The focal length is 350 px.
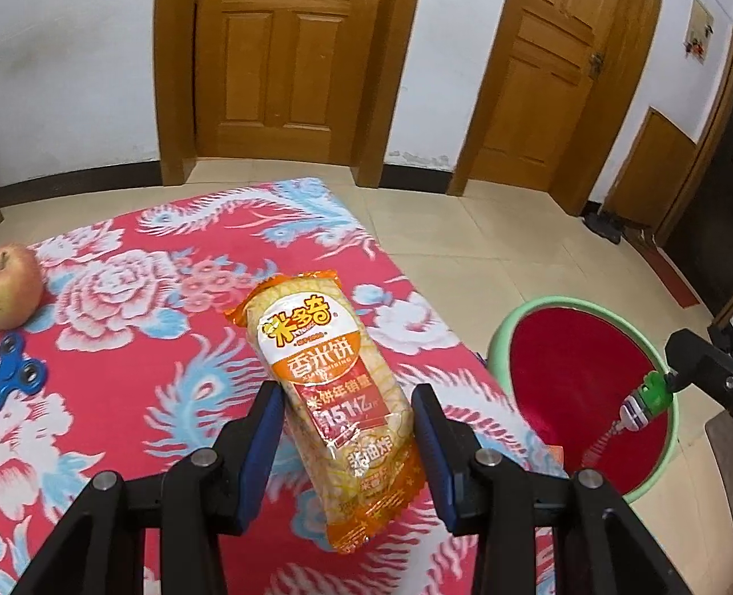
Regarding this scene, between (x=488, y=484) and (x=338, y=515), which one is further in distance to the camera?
(x=338, y=515)

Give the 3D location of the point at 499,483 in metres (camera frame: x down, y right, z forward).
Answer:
(0.042, 0.031, 0.068)

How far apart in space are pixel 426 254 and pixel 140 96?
1308 mm

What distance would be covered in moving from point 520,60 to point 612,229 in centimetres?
115.0

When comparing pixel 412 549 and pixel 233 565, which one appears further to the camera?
pixel 412 549

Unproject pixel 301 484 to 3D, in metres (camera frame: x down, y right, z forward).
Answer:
(0.102, -0.035, 0.169)

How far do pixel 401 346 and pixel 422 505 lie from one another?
11.3 centimetres

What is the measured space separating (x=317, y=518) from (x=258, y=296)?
12.2cm

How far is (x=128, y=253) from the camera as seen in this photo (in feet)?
0.873

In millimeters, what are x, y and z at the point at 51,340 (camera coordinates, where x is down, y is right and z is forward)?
(33, -242, 188)

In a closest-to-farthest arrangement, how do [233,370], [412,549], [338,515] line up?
[338,515]
[412,549]
[233,370]

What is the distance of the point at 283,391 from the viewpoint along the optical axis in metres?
0.111

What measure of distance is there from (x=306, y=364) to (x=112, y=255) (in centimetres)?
26.8

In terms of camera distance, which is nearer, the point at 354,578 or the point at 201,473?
the point at 201,473

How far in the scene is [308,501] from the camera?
0.534 feet

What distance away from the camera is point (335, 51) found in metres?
1.250

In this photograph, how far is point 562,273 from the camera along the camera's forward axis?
4.566 ft

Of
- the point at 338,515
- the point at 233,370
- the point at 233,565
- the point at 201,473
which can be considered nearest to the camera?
the point at 201,473

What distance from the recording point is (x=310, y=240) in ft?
1.041

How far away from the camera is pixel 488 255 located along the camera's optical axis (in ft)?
4.449

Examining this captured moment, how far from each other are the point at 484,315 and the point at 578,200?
131.7 cm

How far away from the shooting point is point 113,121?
103.9 cm

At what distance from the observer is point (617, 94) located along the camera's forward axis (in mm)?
1325
